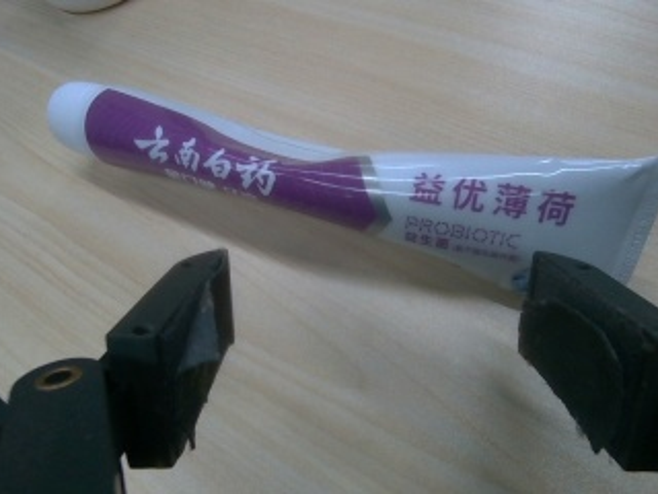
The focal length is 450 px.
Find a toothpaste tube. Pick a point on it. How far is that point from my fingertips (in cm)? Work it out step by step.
Where the fingertips would meet: at (371, 273), depth: about 11.2 cm
Toothpaste tube: at (473, 208), depth: about 11.3 cm
Forward = object depth - fingertip depth = 11.3 - 11.2 = 0.1 cm
Right of the fingertips: about 2.6 cm
Down from the fingertips: about -1.6 cm
Straight-line distance = sqrt(forward^2 + right^2 + down^2) = sqrt(0.1^2 + 2.6^2 + (-1.6)^2) = 3.1 cm
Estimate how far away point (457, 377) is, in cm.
12.4
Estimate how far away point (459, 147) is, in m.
0.158
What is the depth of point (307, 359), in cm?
13.3
